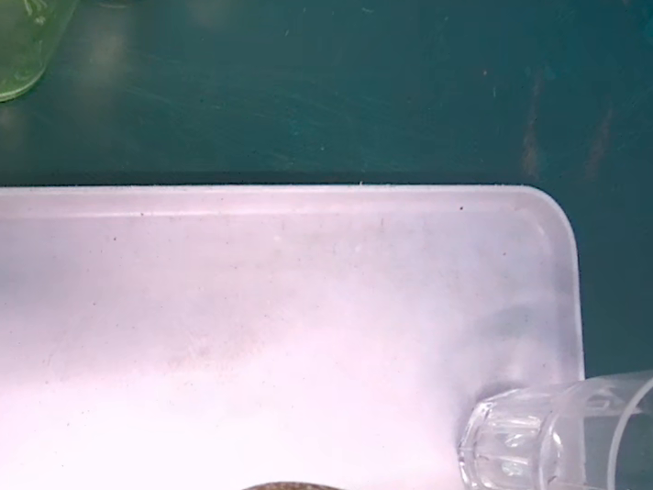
(1) Depth check: is the spot at pixel column 169, row 405 in front of the spot at pixel column 275, row 10 from the camera's point of view? True or false?
Solution: True
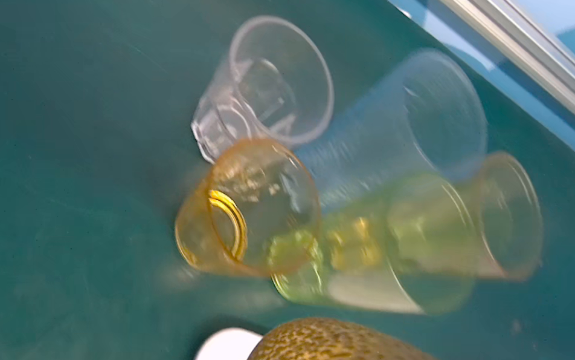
(2) Depth check: is the spot at pixel column 26, row 184 in front of the spot at pixel column 94, row 100 from the camera's point of view? True or false?
Solution: True
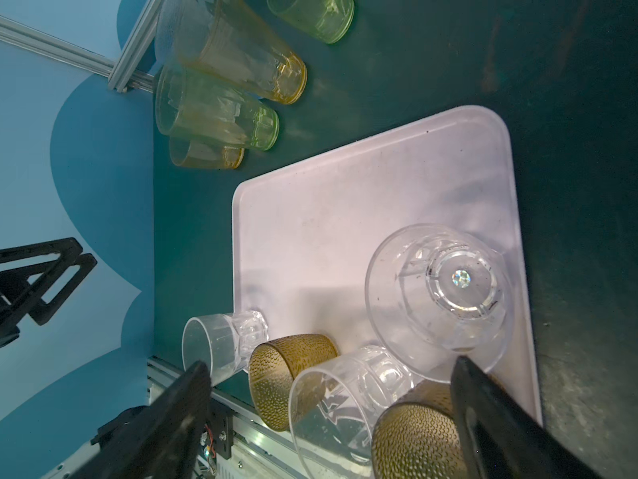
(3) Depth check: is the spot at pixel column 343, row 228 in front of the spot at pixel column 555, row 432 from the camera's point of view? True or false?
Solution: False
